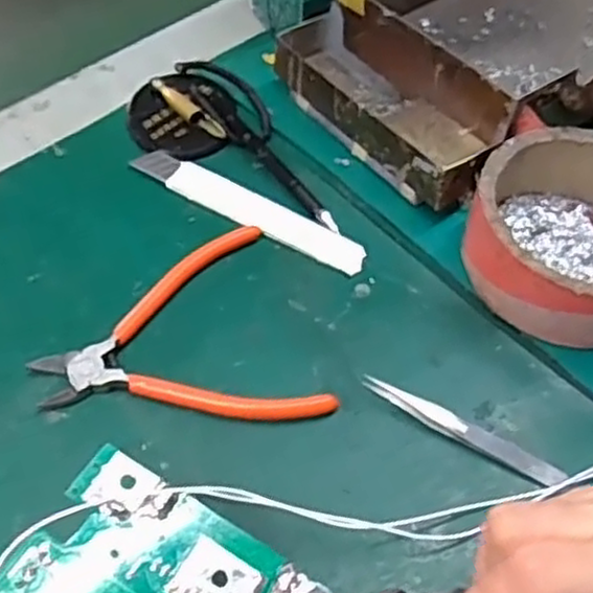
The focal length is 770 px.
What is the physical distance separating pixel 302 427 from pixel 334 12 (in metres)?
0.289

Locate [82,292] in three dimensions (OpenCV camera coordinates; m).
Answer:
(-0.119, -0.002, 0.441)

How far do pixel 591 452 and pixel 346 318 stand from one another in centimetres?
14.9

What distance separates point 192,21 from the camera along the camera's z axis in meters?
0.569

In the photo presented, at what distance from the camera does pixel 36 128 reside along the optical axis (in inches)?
19.95

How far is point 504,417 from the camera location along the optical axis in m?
0.394

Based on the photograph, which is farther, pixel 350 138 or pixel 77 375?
pixel 350 138

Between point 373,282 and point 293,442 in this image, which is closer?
point 293,442

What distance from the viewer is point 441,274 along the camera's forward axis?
0.444 meters

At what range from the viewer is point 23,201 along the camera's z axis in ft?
1.551

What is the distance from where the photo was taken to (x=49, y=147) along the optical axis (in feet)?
1.625

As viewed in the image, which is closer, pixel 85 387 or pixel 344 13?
pixel 85 387

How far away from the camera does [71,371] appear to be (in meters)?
0.399

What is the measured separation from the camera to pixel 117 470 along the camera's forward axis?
1.041ft

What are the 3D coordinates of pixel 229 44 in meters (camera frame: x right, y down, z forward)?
(-0.047, -0.180, 0.559)

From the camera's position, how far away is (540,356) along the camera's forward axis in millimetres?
414

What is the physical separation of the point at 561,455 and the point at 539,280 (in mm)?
90

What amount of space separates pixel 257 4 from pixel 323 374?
29.8cm

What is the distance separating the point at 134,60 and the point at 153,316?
0.210 meters

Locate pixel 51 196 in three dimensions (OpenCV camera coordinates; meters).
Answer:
(-0.145, -0.060, 0.476)

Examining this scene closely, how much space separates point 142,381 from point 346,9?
0.279 metres

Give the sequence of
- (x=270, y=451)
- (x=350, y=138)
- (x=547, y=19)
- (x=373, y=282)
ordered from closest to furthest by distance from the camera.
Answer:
1. (x=270, y=451)
2. (x=373, y=282)
3. (x=350, y=138)
4. (x=547, y=19)

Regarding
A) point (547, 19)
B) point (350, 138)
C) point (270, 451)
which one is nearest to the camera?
point (270, 451)
